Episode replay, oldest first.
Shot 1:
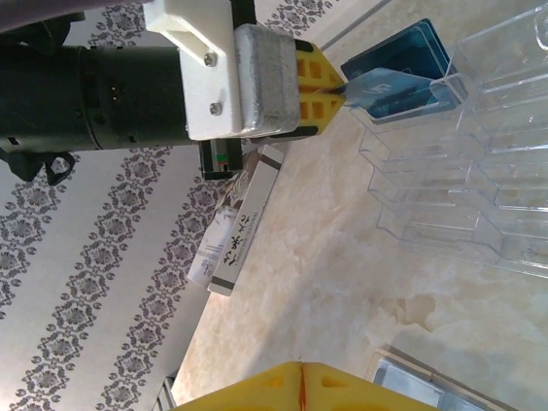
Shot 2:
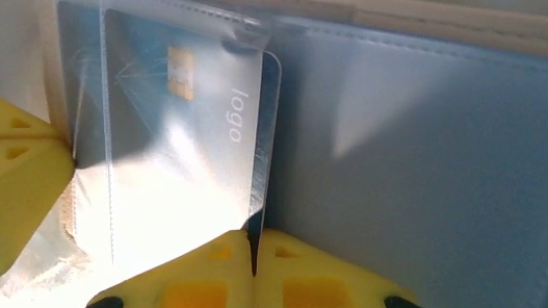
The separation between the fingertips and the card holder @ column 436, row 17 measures 2.5 in.
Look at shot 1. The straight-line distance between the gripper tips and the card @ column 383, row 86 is 8.2 in.
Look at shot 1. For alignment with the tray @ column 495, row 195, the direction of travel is right.
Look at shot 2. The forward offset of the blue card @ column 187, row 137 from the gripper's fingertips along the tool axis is 0.9 in.
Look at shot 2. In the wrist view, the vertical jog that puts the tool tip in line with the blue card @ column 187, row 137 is 0.7 in up.
